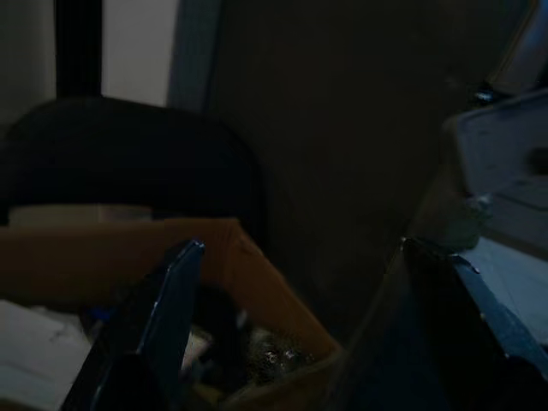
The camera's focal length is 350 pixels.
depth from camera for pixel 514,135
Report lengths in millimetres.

187 millimetres

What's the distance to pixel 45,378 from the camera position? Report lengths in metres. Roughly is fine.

0.41 metres

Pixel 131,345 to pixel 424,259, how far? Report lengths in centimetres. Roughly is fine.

7 centimetres

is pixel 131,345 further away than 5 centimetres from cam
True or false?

true

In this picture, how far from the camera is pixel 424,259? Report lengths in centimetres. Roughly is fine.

10 centimetres

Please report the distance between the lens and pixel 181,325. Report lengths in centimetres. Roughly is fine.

9 centimetres

